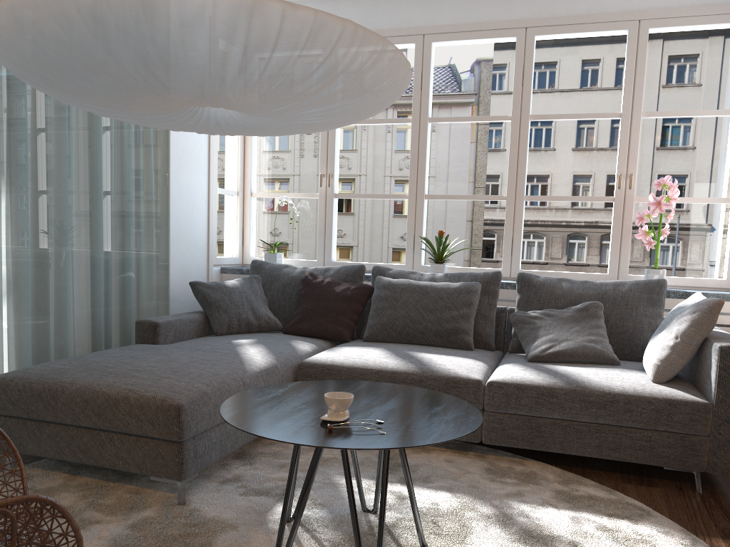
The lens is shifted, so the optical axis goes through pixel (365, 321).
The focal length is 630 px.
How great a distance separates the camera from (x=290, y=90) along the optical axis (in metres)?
1.97

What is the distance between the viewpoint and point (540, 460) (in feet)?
10.0

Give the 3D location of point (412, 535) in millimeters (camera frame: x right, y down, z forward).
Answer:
(164, 743, 2183)

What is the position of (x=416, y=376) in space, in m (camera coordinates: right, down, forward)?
(0.25, 0.27, 3.04)

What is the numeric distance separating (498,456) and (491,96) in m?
59.6

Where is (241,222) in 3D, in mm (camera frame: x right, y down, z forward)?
(-961, -765, 4899)

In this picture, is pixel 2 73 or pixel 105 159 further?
pixel 105 159

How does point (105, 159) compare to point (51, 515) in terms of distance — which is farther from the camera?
point (105, 159)

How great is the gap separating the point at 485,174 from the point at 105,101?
58216 millimetres

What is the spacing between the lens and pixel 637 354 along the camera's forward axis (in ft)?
11.3

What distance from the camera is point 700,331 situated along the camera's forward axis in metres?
2.81

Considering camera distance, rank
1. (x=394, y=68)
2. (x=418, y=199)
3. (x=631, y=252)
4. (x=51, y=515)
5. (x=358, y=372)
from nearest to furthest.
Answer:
(x=51, y=515) → (x=394, y=68) → (x=358, y=372) → (x=418, y=199) → (x=631, y=252)

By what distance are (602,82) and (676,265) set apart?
16.6 meters

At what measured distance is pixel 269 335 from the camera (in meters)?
3.84

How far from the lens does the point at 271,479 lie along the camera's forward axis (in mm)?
2647

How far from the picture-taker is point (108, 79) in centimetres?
191

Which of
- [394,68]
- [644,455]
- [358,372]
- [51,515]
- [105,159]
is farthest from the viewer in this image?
[105,159]

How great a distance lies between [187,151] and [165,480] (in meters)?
2.52

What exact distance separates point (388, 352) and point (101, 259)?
1666mm

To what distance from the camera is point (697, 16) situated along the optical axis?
3.84 m

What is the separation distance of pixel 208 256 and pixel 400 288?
4.99 ft

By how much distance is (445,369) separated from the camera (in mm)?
3071

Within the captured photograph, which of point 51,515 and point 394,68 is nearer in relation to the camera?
point 51,515
